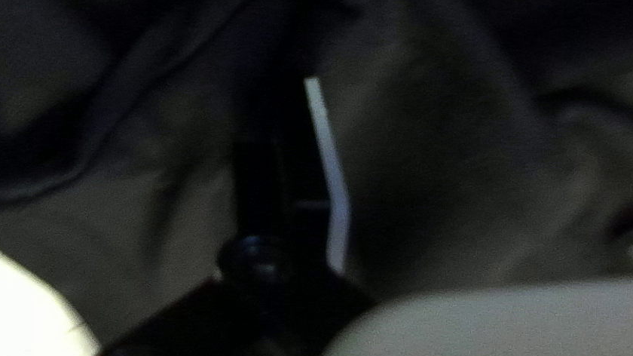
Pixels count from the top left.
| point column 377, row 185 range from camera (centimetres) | 18 |
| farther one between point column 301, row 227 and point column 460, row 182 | point column 460, row 182 |
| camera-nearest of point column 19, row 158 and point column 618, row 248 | point column 19, row 158 |
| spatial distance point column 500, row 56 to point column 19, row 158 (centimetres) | 10 |
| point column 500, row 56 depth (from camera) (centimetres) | 16 |
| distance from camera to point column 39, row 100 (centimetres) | 15 |
